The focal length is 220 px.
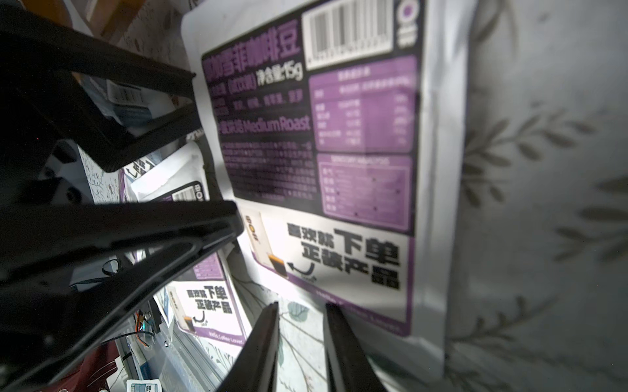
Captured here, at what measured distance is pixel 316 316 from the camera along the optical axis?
0.104 metres

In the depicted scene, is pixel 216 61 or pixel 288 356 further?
pixel 288 356

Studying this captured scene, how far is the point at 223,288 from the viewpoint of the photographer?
0.428 feet

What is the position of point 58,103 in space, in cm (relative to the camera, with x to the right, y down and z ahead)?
(-9.9, -3.3, 8.8)

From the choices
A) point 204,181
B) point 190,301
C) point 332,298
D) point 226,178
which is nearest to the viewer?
point 332,298

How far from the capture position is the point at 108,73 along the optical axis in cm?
8.9

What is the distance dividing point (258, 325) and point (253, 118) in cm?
7.1

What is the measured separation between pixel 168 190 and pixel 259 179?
0.091m

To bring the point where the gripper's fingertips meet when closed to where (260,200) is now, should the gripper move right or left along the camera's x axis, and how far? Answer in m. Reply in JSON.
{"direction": "left", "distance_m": 0.020}

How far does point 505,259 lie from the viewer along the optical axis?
5.4cm

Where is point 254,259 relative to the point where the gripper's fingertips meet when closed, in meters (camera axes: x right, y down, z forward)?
(-0.026, -0.019, 0.017)

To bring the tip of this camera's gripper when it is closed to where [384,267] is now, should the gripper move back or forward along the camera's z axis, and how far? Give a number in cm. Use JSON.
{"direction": "back", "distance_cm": 2.5}

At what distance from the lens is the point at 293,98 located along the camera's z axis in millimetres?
68

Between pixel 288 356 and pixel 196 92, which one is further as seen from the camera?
pixel 288 356

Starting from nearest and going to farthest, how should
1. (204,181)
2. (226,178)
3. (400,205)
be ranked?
1. (400,205)
2. (226,178)
3. (204,181)

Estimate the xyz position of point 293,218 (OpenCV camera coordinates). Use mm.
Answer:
(-5, 10, 88)

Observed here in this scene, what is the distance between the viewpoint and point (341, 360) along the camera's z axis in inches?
2.56

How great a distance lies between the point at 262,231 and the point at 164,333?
350 mm

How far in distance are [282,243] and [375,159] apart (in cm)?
5.5

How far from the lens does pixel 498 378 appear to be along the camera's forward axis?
0.061m

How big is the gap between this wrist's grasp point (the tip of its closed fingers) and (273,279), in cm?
2.4

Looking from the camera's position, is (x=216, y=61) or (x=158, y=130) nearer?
(x=216, y=61)

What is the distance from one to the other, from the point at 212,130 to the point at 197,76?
23 mm

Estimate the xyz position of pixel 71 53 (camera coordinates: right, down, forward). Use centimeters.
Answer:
(-8.5, -4.7, 8.0)

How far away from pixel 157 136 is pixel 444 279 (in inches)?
5.24

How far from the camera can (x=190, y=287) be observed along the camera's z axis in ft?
0.483

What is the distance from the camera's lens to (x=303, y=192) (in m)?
0.081
